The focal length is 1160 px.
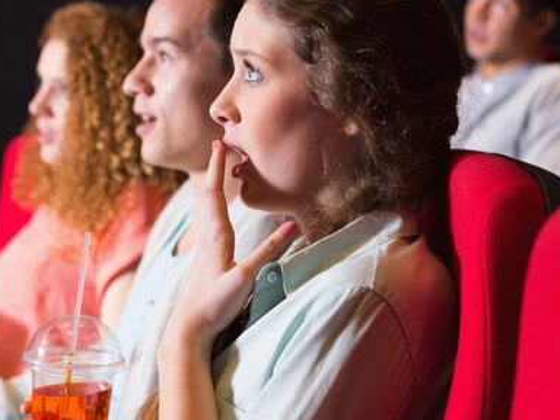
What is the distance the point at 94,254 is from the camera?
6.71ft

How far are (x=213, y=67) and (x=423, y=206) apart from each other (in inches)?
23.0

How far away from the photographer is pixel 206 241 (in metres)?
1.28

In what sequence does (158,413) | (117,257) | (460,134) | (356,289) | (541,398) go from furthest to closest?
(460,134), (117,257), (158,413), (356,289), (541,398)

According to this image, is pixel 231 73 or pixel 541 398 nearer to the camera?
pixel 541 398

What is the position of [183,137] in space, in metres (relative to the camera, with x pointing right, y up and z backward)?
(-0.14, 0.10, -1.69)

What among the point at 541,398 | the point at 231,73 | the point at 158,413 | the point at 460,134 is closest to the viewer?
the point at 541,398

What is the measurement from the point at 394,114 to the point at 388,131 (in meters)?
0.02

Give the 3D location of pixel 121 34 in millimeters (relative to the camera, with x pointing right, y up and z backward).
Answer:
(-293, 326, -2162)

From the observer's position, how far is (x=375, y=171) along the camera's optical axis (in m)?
1.20

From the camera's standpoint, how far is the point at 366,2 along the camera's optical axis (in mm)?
1150

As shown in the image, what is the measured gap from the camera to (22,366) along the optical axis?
208 centimetres

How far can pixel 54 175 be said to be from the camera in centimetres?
219

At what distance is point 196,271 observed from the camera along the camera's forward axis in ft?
4.14

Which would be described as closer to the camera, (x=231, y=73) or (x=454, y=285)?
(x=454, y=285)

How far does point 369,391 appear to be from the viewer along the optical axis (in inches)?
41.3

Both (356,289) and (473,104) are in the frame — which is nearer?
(356,289)

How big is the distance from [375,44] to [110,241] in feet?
3.28

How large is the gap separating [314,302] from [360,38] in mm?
269

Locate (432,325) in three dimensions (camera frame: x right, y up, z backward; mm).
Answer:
(143, -109, -1088)

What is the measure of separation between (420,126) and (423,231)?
0.11m

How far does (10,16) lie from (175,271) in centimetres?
321

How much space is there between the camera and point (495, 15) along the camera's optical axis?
137 inches
